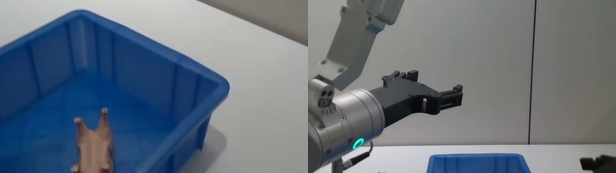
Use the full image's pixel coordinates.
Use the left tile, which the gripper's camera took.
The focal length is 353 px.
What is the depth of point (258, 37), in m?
0.475
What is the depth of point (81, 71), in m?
0.384
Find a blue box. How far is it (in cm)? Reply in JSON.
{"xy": [9, 77], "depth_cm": 30.9}
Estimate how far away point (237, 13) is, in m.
0.523
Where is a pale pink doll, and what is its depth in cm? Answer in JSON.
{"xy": [95, 154], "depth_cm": 27.5}
